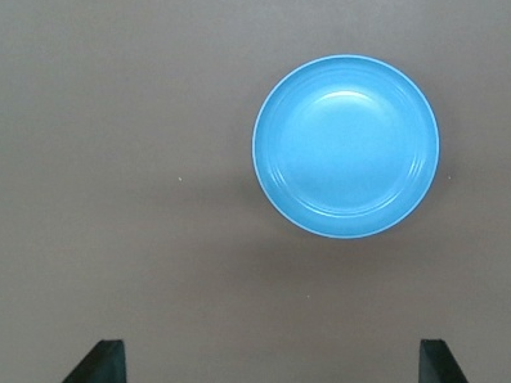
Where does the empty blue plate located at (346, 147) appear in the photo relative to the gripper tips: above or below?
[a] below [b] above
b
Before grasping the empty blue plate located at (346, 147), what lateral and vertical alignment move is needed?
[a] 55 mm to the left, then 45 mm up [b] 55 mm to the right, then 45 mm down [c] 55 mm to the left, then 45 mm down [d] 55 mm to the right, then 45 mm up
d
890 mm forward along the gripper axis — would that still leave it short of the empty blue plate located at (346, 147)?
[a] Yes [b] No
b
